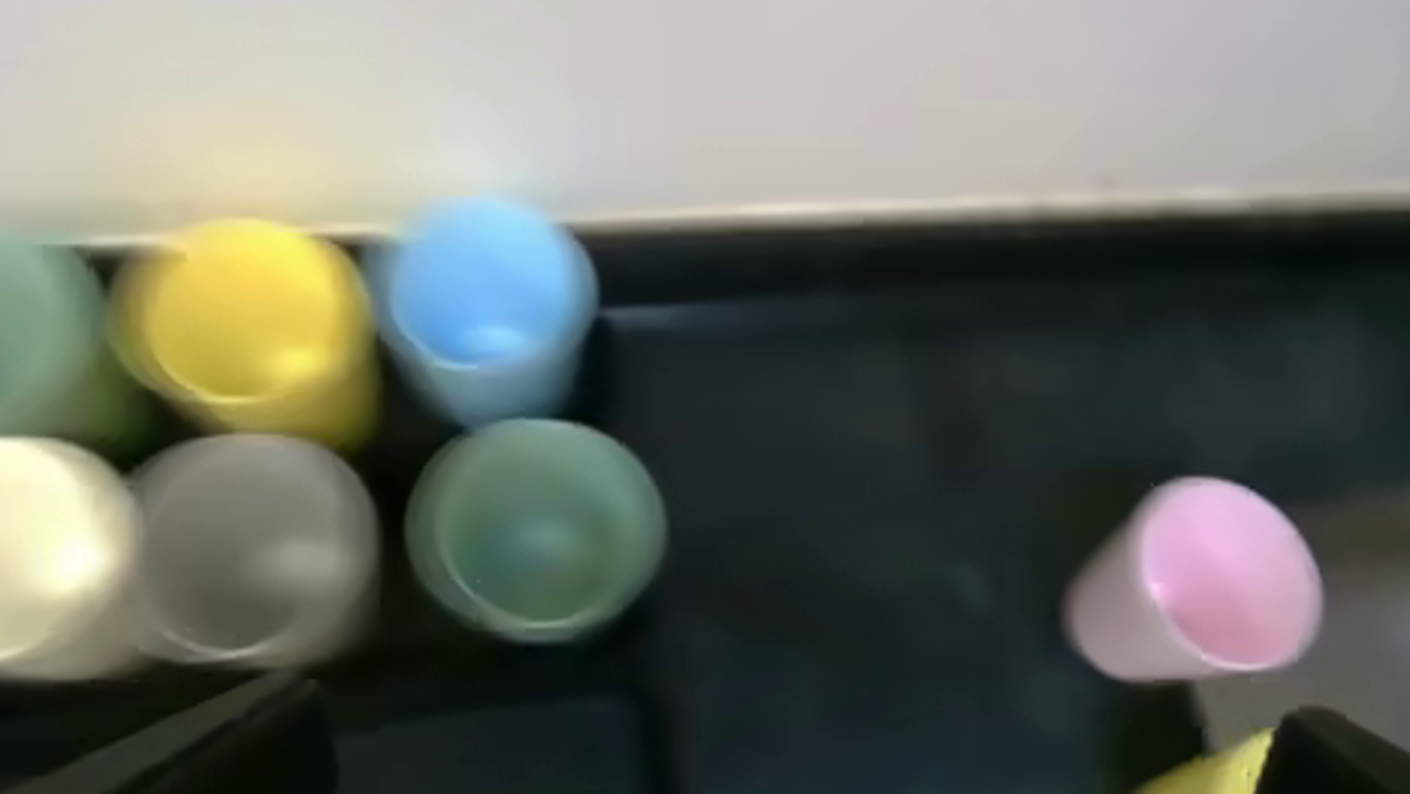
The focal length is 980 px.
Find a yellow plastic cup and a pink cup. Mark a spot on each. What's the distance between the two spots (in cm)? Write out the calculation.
Yellow plastic cup: pixel (240, 312), depth ≈ 35.7 cm
Pink cup: pixel (1194, 602), depth ≈ 41.4 cm
Difference across the image ≈ 39.3 cm
Depth difference = 41.4 − 35.7 = 5.7 cm
Total distance = √(difference across the image² + depth difference²) = √(39.3² + 5.7²) = 39.7 cm
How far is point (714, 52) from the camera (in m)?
0.333
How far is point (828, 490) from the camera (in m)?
0.456
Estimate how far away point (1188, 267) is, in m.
0.530
